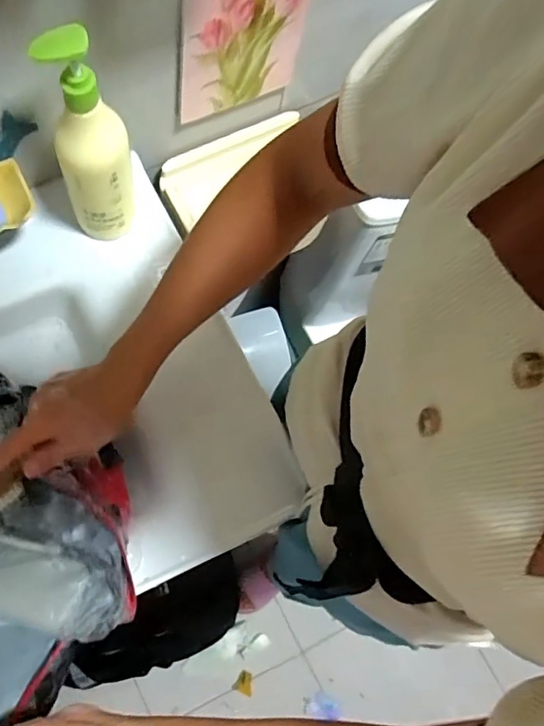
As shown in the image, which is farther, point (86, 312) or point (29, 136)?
point (86, 312)

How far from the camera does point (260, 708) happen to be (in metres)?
1.053

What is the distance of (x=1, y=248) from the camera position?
560 millimetres

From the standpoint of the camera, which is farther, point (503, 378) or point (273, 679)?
point (273, 679)

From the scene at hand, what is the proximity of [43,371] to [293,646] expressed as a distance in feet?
3.205

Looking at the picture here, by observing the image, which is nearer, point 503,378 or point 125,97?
point 503,378

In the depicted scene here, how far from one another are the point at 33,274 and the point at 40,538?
322 mm

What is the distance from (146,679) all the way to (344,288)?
96.1 centimetres

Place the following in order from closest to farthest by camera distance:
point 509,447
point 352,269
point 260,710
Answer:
point 509,447 → point 352,269 → point 260,710

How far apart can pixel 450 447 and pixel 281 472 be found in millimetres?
289

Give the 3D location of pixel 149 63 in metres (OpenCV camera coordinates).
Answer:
(-0.135, -0.300, 0.557)

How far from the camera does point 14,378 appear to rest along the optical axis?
60.9 cm

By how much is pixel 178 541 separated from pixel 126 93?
18.76 inches

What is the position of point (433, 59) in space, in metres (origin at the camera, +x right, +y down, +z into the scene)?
(0.072, -0.142, 0.291)

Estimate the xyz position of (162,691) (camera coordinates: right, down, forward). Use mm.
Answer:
(-255, 771, 1035)

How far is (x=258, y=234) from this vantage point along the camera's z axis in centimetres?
42.0

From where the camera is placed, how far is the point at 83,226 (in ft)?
1.863

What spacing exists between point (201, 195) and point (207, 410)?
0.983ft

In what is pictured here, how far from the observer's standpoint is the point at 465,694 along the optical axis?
3.639 ft

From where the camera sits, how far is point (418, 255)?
0.277m

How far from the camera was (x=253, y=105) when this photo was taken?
70.6 cm

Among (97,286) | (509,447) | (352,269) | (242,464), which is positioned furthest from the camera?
(352,269)

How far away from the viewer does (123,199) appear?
1.788 feet
